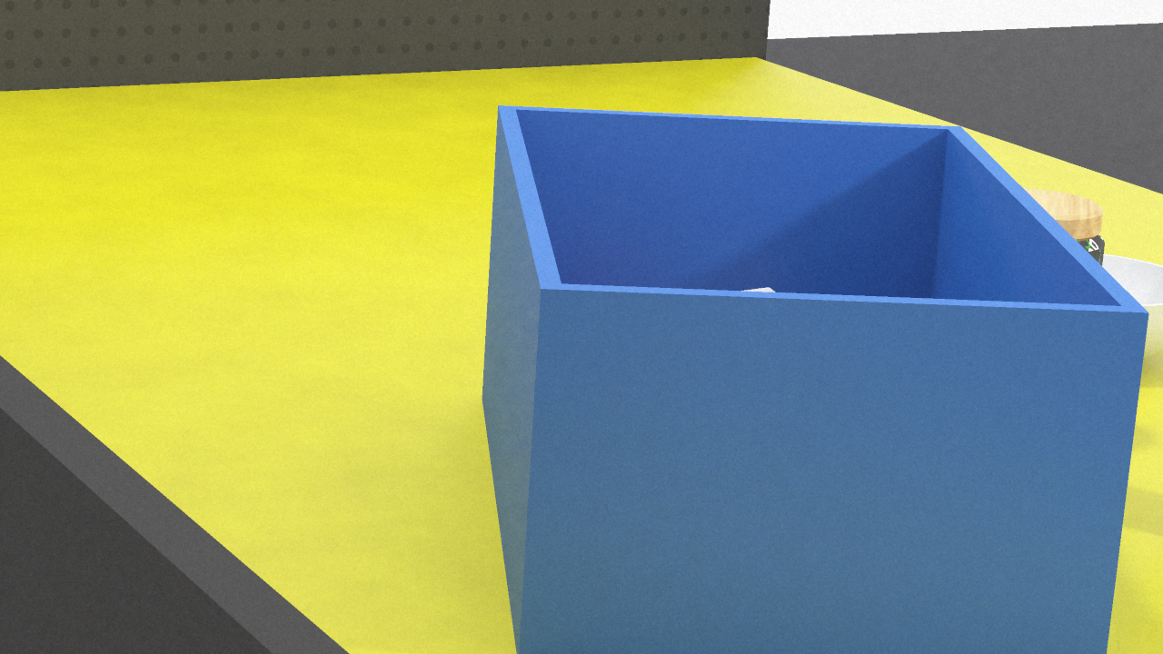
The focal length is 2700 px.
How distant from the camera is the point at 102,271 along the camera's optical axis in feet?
5.740

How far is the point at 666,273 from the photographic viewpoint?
1517 mm

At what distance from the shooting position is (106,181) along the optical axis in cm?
198.8

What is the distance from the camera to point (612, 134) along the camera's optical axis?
1492mm

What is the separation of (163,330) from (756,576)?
1.881 feet

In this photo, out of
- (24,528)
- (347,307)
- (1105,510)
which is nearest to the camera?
(24,528)

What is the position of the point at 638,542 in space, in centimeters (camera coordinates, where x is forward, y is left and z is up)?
(116.4, -2.4, -9.3)

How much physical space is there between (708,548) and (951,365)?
0.429 ft

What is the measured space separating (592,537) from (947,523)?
15.4 centimetres

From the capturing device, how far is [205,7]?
2346 mm

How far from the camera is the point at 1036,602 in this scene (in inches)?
46.68

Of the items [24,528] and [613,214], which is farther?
[613,214]

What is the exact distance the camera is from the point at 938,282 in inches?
59.70

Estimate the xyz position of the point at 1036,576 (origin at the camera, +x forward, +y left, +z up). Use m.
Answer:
(1.182, -0.199, -0.109)

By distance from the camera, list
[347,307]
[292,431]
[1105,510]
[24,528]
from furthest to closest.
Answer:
1. [347,307]
2. [292,431]
3. [1105,510]
4. [24,528]

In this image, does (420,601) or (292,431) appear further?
(292,431)

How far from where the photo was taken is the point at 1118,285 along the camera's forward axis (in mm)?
1194

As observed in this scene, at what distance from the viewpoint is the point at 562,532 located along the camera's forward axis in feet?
3.805

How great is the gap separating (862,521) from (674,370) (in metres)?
0.109

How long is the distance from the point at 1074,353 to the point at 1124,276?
1.988 feet

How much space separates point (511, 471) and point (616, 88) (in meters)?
1.226

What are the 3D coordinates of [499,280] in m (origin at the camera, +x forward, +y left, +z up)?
(1.419, 0.043, 0.025)
